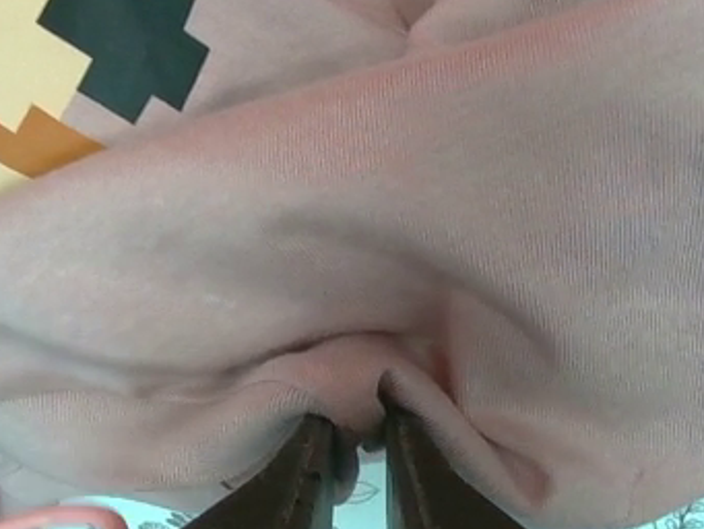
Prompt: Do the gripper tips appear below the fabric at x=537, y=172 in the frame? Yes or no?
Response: Yes

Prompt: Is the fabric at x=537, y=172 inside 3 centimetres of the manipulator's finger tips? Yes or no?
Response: No

